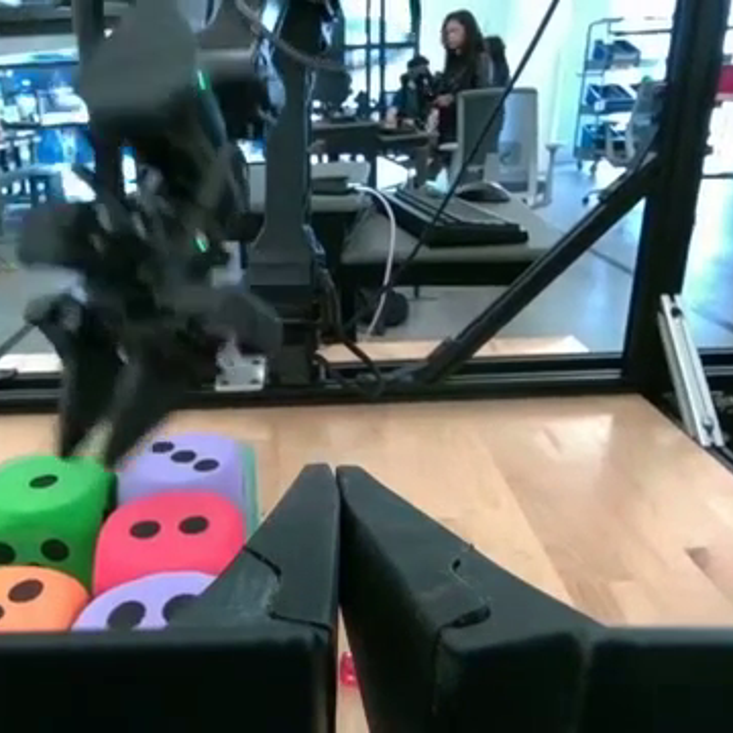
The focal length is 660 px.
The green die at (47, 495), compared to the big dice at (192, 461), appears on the left side in the image.
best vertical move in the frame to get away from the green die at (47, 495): up
